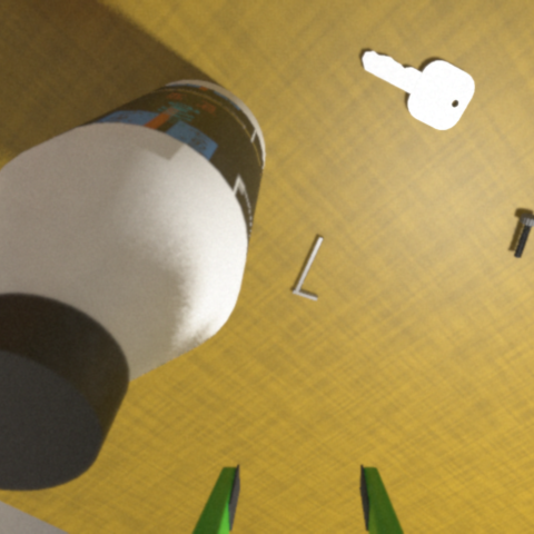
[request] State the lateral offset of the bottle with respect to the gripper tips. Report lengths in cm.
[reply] left: 3.4
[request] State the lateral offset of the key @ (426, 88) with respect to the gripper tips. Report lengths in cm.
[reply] right: 5.5
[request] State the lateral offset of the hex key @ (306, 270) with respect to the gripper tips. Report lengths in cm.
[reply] right: 0.2
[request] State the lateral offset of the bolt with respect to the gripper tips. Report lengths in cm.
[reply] right: 11.5
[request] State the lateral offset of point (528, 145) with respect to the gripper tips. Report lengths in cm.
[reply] right: 10.9
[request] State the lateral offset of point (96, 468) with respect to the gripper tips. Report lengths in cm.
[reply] left: 14.6
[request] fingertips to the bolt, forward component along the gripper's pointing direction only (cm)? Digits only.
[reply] 9.5
